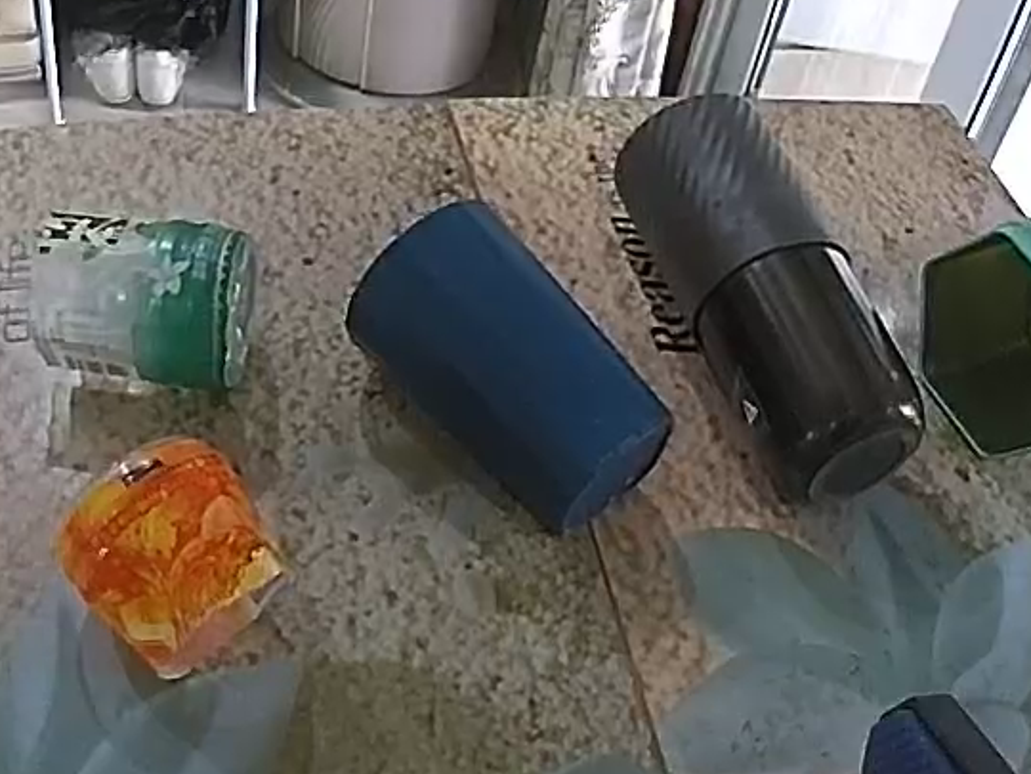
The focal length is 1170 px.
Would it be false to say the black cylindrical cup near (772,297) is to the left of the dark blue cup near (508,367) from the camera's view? yes
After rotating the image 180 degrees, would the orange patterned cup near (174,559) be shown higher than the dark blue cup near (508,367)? yes
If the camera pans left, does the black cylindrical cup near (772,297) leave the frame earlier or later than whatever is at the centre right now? earlier
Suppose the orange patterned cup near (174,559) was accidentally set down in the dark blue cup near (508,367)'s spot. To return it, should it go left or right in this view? left
